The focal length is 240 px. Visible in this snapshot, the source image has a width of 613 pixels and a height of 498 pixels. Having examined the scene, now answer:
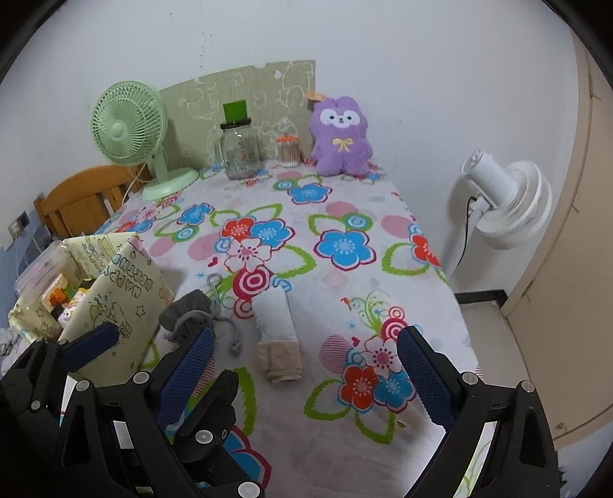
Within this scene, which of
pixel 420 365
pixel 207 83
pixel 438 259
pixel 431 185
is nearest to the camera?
pixel 420 365

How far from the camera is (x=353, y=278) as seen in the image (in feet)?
0.874

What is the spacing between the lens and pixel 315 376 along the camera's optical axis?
0.183m

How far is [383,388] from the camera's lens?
16.9 centimetres

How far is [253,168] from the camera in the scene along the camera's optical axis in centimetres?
51.2

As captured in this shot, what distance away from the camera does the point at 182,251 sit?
0.324 meters

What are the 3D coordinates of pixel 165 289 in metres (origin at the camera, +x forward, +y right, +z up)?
(0.238, -0.161, -0.031)

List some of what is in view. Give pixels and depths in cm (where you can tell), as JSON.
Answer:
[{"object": "cream cartoon-print fabric box", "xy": [123, 303], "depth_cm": 16.9}, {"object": "purple plush bunny", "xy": [341, 138], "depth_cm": 45.8}, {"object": "grey drawstring pouch", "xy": [188, 310], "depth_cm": 19.9}, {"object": "beige band", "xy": [280, 361]}, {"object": "white floor fan", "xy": [506, 203]}]

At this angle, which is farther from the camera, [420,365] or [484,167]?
[484,167]

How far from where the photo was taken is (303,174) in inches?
20.06

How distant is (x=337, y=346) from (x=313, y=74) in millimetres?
607

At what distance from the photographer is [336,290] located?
0.253 meters

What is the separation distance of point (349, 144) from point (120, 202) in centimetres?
81.1

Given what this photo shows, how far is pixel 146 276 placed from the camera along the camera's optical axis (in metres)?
0.203

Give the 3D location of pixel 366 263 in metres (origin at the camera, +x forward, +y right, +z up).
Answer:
(0.282, 0.075, -0.001)

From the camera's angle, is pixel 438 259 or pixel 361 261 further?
pixel 438 259

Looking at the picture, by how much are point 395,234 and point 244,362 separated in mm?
263

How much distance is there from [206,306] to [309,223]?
20.1cm
